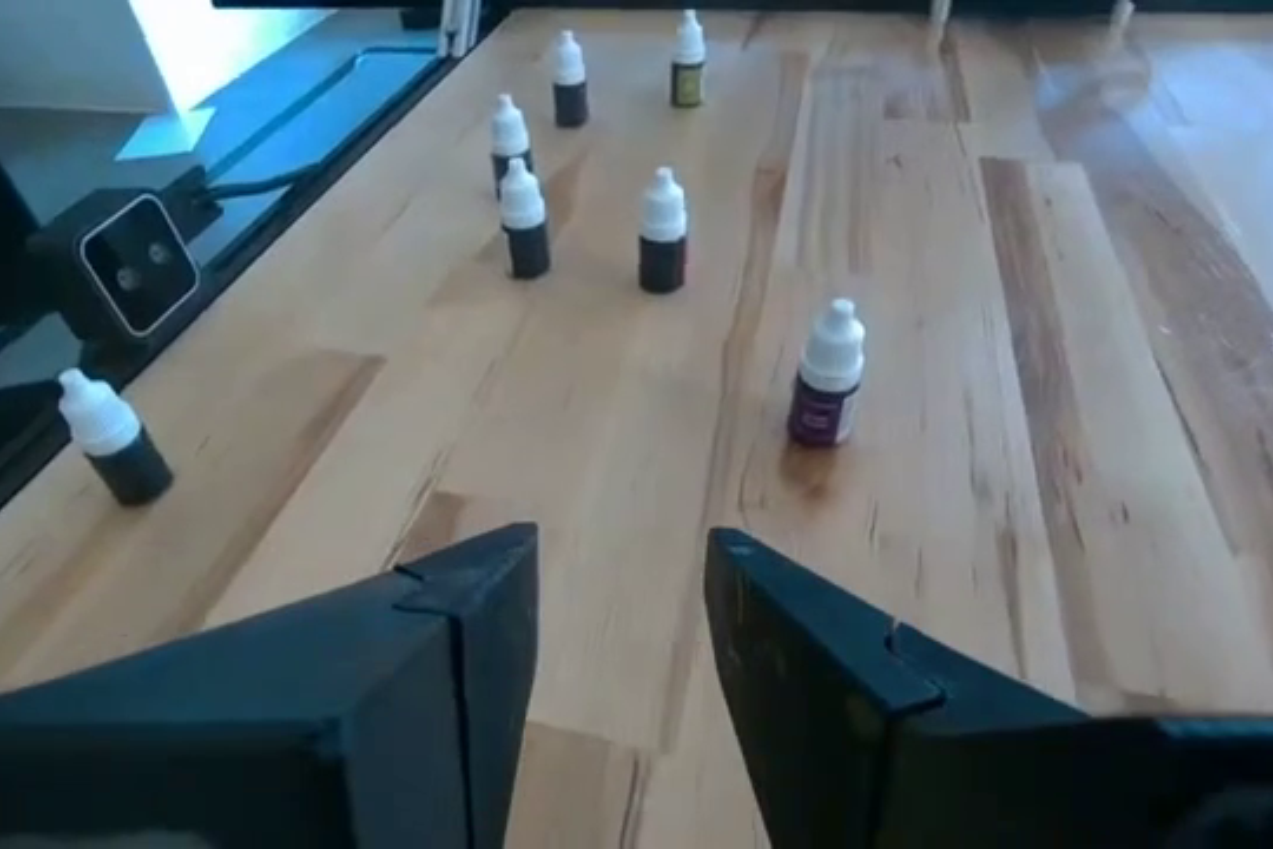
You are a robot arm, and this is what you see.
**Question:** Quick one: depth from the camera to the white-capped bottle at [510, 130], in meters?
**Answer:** 0.350

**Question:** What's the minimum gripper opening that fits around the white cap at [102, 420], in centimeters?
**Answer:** 1.7

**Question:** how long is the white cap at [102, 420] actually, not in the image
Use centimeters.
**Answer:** 2.6

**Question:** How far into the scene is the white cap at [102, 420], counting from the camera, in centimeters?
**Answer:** 22.5

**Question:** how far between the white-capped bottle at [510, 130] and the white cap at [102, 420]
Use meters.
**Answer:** 0.215

